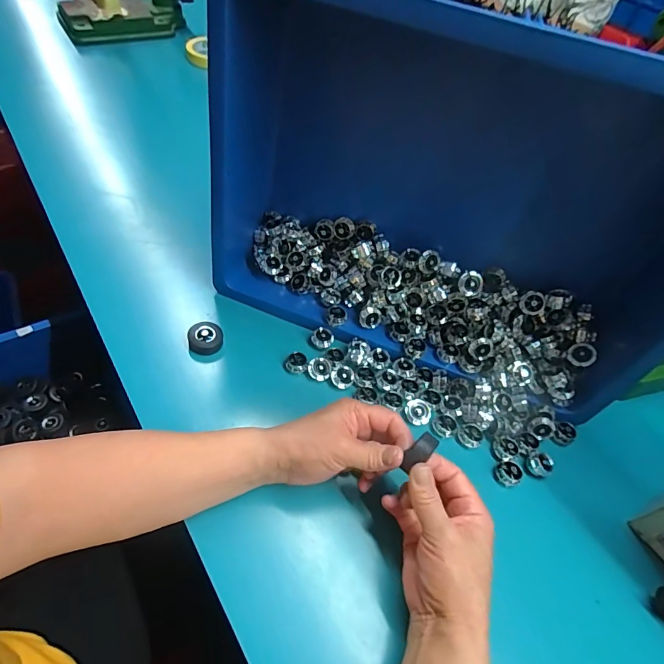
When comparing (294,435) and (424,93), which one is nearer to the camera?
(294,435)

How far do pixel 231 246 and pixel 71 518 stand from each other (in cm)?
34.1

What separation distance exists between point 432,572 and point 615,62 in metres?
0.356

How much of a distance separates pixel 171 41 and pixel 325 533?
45.51 inches

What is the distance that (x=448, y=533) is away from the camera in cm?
29.7

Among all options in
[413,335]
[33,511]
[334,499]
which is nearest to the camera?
[33,511]

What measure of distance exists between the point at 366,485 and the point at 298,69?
387mm

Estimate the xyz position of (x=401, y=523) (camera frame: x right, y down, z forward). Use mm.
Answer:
(58, 164, 356)

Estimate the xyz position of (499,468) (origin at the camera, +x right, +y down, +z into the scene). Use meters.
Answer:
(0.166, 0.139, 0.431)

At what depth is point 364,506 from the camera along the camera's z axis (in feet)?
1.249

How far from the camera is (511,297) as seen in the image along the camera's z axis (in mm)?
502

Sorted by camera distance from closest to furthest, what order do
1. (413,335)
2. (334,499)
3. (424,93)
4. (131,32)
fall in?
(334,499)
(424,93)
(413,335)
(131,32)

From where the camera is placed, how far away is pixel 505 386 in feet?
1.521

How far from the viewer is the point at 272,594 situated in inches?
12.66

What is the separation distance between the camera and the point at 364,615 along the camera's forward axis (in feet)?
1.045

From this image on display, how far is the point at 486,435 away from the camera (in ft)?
1.494

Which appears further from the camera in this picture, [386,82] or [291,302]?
[291,302]

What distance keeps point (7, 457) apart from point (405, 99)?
0.469 meters

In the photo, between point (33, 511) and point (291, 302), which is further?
point (291, 302)

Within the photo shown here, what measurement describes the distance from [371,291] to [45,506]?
382 mm

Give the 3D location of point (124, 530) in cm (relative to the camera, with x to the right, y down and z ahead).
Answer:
(-16.5, 15.8, 31.4)

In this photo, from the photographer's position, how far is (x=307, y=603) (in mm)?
321

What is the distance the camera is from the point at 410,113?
0.457 meters
